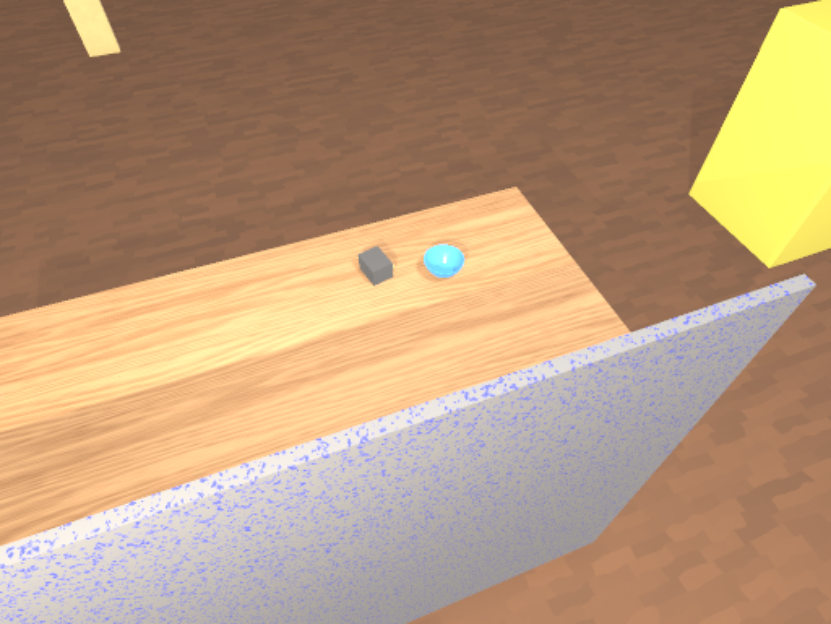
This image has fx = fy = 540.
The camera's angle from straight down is 39°.
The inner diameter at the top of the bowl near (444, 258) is 8.3 cm.
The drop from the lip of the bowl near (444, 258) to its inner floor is 3.5 cm.
